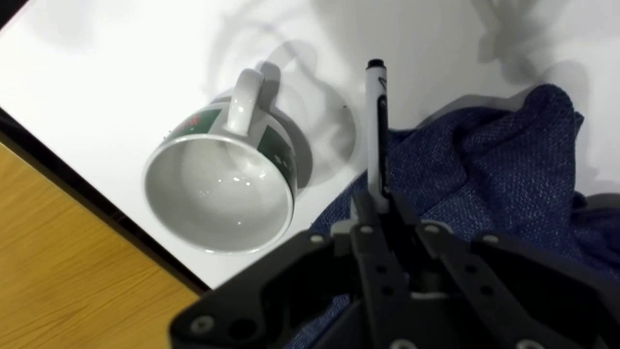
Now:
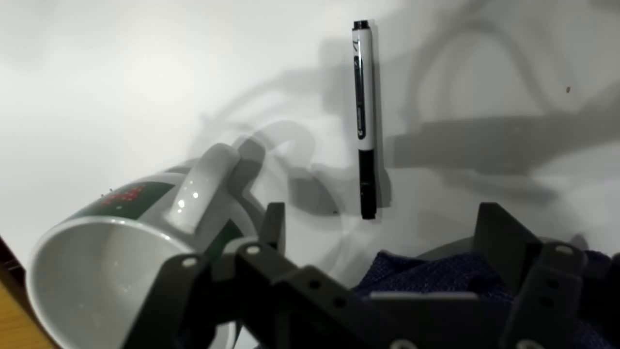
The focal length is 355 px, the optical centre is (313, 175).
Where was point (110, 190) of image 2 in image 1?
[169, 130]
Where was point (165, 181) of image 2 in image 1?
[214, 108]
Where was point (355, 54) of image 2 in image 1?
out of view
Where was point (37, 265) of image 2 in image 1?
[148, 181]
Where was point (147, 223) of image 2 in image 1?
[214, 134]
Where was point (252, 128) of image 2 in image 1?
[266, 53]
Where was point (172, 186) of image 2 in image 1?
[220, 109]
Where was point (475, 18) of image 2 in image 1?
out of view
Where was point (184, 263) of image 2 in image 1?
on the gripper
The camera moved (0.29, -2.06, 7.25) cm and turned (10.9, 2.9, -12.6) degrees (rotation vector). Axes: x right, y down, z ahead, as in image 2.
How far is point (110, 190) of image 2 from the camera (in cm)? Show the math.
Match in image 1: (169, 130)
Lens distortion: small
Without the rotation = (169, 130) rotated by (-10.9, -2.9, 12.6) degrees = (156, 165)
Shift in x = 156 - 110 = 46 px
Pixels from centre = 156 - 313 = -157 px
Depth = (focal length * move right - pixels from centre * move ahead) / shift = (355 * 0.29 - (-157) * 7.25) / 46 = (102.95 - (-1138.25)) / 46 = 1241.2 / 46 = 27.0 cm
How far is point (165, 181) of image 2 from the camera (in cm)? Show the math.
Match in image 1: (214, 108)
Lens distortion: small
Without the rotation = (214, 108) rotated by (-10.9, -2.9, 12.6) degrees = (207, 154)
Shift in x = 207 - 165 = 42 px
Pixels from centre = 207 - 313 = -106 px
Depth = (focal length * move right - pixels from centre * move ahead) / shift = (355 * 0.29 - (-106) * 7.25) / 42 = (102.95 - (-768.5)) / 42 = 871.45 / 42 = 20.7 cm
